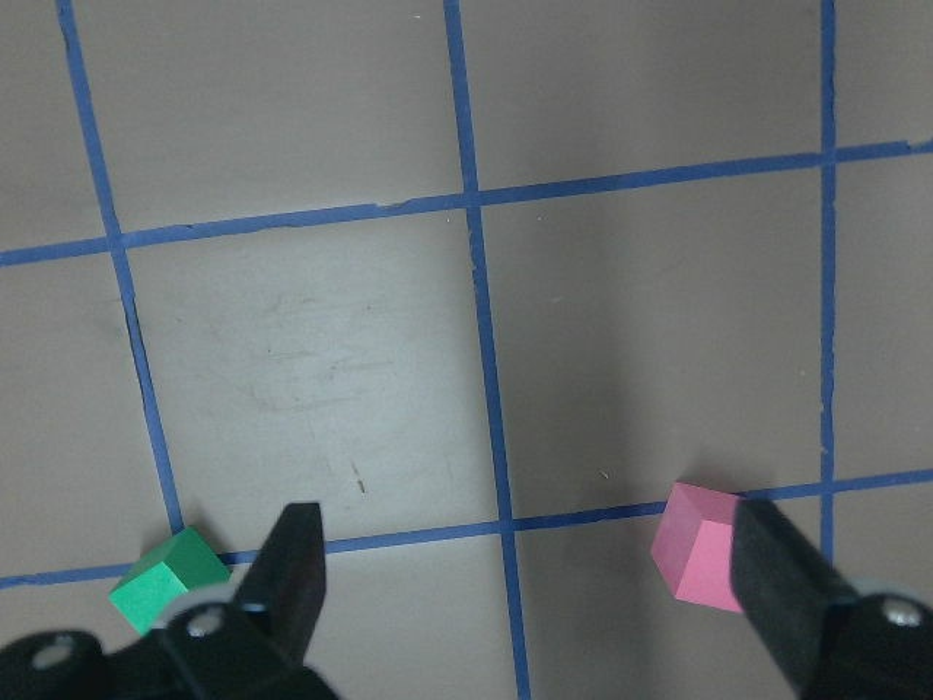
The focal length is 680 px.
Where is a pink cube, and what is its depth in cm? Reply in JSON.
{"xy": [691, 550], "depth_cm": 44.6}
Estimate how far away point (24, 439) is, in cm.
47.8
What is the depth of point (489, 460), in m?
0.492
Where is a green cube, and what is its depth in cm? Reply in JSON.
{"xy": [182, 565], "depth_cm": 46.4}
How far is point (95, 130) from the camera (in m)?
0.435
